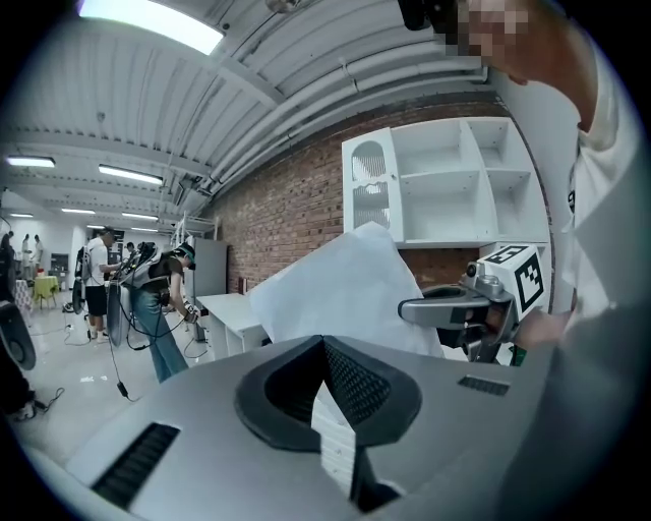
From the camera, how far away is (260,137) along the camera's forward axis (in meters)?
1.44

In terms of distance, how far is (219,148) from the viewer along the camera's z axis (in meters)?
1.82

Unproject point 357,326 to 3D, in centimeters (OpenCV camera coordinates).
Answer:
(4.3, 7.8, 17.4)

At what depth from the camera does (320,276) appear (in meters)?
0.19

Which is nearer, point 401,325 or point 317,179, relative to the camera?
point 401,325

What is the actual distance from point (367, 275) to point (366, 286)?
0.01m

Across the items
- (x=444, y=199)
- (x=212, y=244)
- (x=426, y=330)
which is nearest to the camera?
(x=426, y=330)

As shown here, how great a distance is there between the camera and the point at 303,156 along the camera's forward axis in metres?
1.46

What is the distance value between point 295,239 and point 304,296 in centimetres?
131.4

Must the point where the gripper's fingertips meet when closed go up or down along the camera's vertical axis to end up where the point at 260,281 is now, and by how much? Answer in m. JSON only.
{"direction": "down", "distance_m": 0.187}

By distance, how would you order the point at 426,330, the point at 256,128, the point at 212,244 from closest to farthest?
1. the point at 426,330
2. the point at 256,128
3. the point at 212,244

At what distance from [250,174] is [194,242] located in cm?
130.1

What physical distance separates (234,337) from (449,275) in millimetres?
1570

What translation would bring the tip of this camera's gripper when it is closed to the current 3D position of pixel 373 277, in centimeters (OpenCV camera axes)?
(5.6, -3.4, 7.3)

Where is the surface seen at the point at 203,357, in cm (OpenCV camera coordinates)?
(-149.0, 122.2, 146.8)

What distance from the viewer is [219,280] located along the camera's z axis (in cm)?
209.4

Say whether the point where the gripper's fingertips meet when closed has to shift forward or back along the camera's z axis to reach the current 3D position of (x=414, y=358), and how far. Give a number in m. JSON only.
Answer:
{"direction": "back", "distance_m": 0.049}

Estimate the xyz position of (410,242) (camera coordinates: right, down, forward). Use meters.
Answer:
(0.401, -0.084, 0.639)

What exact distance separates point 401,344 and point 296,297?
141 millimetres

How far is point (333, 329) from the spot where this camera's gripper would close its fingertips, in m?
0.07

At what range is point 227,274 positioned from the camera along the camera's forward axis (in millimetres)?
2304

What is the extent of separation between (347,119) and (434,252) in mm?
1443

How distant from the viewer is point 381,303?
0.18 metres

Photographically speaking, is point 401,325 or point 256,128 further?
point 256,128

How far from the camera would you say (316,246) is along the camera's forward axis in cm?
131.1

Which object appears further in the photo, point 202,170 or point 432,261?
point 202,170

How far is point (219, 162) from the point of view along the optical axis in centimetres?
216.5
